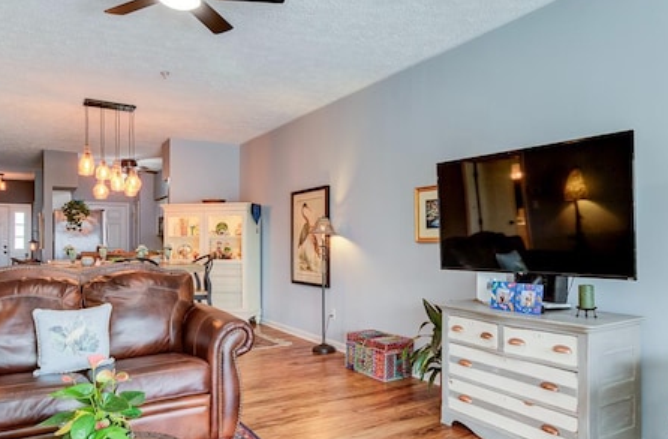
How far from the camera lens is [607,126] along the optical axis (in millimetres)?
2986

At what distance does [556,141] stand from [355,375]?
8.21ft

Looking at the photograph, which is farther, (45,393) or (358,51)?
(358,51)

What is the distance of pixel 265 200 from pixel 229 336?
13.9 ft

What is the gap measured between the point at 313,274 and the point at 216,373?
120 inches

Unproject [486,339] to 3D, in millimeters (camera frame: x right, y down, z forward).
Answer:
(918, 727, 2927)

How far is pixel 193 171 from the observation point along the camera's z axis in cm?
731

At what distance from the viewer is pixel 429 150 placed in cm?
423

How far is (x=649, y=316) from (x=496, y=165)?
123cm

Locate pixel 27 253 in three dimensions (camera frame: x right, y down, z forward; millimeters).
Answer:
(-7121, 811, 11241)

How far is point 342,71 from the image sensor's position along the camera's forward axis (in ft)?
14.9

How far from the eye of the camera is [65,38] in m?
3.75

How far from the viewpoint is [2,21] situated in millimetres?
3455

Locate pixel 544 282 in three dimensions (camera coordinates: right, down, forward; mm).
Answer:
(1296, 392, 3013)

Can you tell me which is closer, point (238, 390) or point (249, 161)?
point (238, 390)

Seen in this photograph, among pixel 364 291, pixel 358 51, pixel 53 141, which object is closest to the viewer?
pixel 358 51

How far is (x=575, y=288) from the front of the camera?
312 cm

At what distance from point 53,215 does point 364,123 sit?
6.44m

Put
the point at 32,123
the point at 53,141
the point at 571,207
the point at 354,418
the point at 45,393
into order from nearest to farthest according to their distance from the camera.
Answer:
the point at 45,393 < the point at 571,207 < the point at 354,418 < the point at 32,123 < the point at 53,141

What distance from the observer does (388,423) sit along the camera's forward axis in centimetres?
317

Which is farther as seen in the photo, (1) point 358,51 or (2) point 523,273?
(1) point 358,51

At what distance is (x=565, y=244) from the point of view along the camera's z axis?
278 centimetres

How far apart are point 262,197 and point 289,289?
58.7 inches
